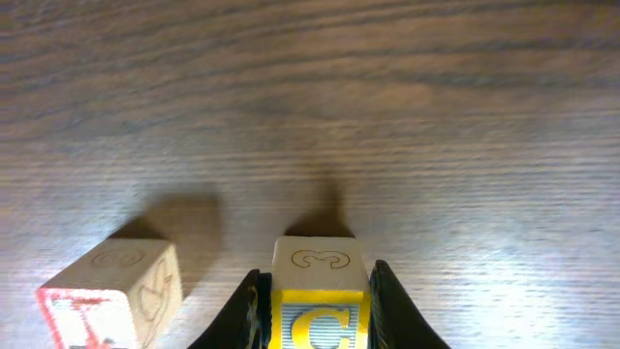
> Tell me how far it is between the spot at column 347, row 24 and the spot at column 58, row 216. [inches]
5.2
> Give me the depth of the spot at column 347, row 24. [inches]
3.7
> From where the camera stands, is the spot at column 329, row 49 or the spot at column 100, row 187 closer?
spot at column 329, row 49
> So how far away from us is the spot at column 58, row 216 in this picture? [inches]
4.9
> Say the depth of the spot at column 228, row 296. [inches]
5.1
